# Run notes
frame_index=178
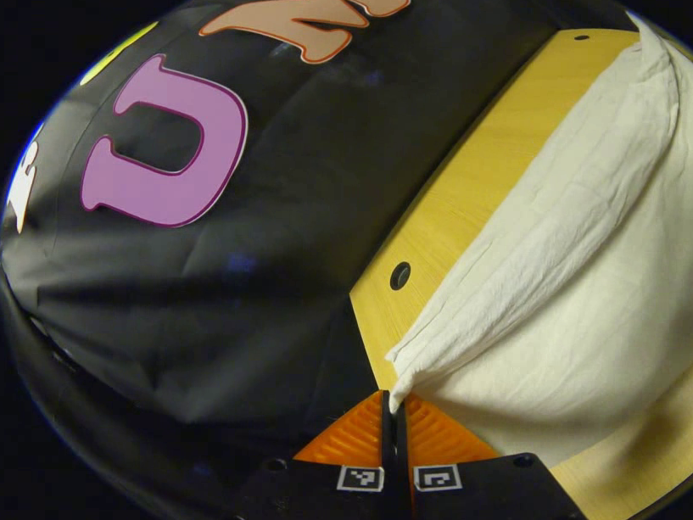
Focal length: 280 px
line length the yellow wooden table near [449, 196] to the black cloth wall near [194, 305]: 20 inches
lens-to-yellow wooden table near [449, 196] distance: 17 inches
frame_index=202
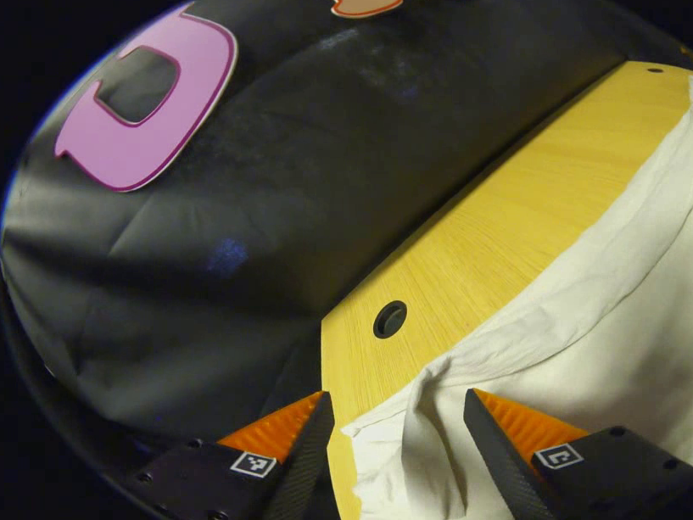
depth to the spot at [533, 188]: 10 inches
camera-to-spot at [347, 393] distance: 10 inches
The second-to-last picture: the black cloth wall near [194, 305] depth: 17 inches
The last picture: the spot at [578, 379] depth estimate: 4 inches
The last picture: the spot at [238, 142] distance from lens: 10 inches
